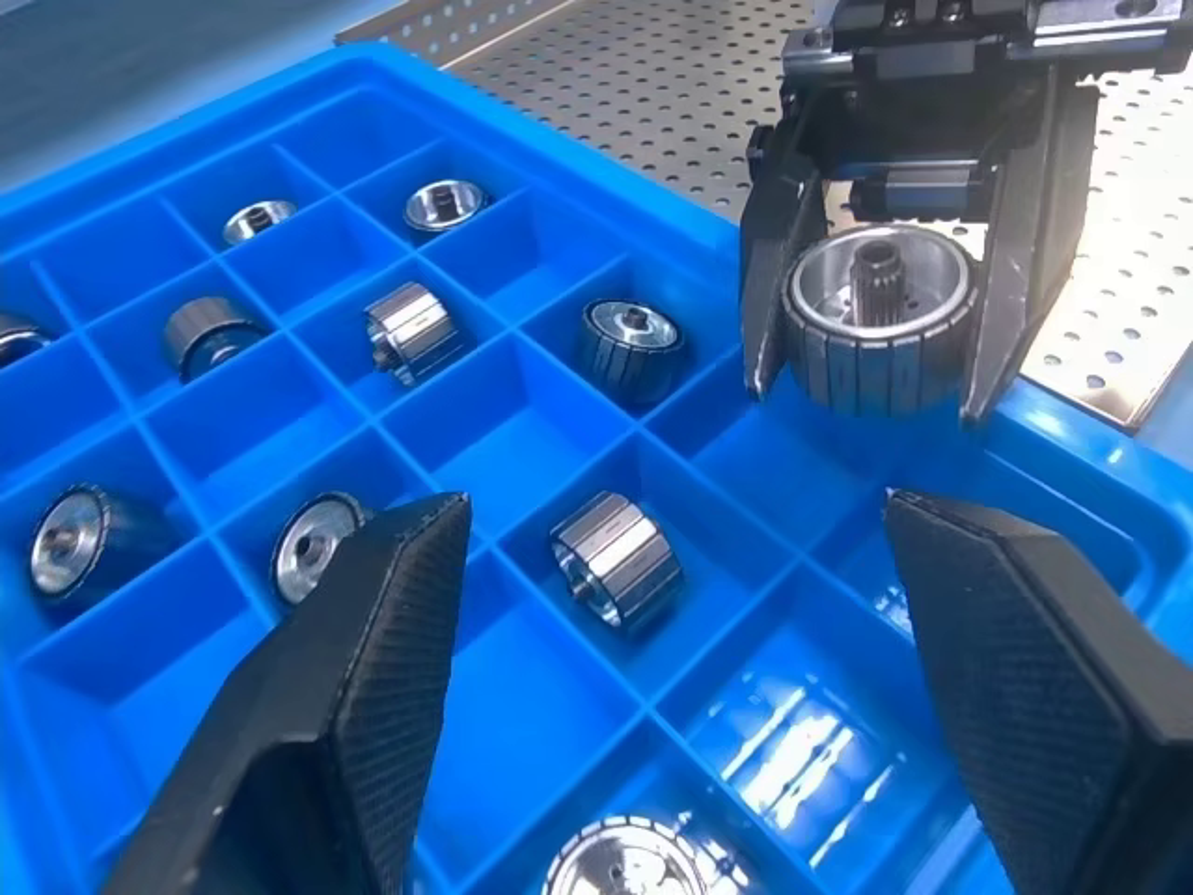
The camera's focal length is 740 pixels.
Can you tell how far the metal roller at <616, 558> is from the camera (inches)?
7.1 inches
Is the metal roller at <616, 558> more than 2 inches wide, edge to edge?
no
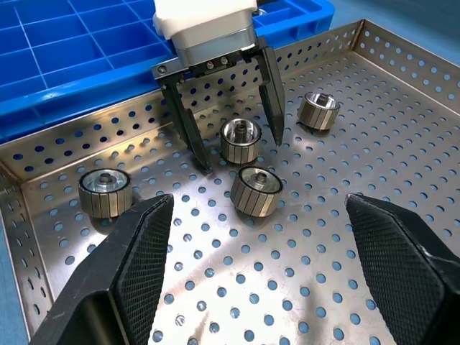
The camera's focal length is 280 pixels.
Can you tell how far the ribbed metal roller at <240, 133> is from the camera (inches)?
9.1 inches
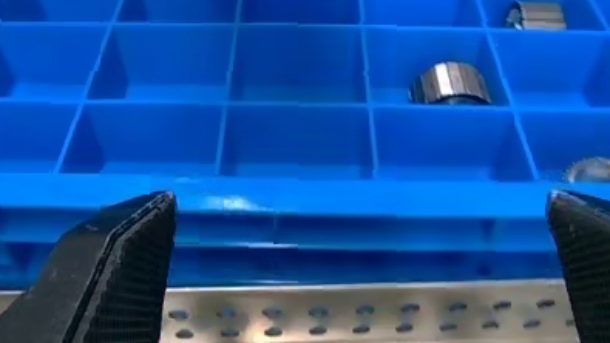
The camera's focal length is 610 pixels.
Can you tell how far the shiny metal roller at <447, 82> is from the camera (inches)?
9.8 inches
